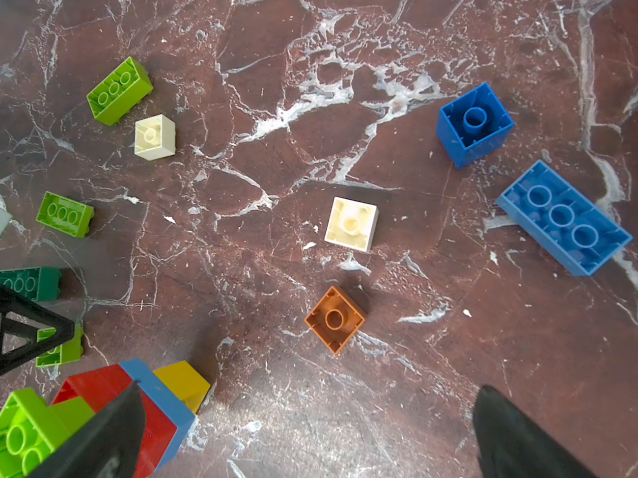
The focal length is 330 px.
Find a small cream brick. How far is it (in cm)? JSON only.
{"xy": [155, 129], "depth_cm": 31.9}
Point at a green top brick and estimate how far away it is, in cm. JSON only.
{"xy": [125, 87], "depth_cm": 34.4}
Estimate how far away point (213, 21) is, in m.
0.348
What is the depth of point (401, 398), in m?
0.234
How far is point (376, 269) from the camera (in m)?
0.254
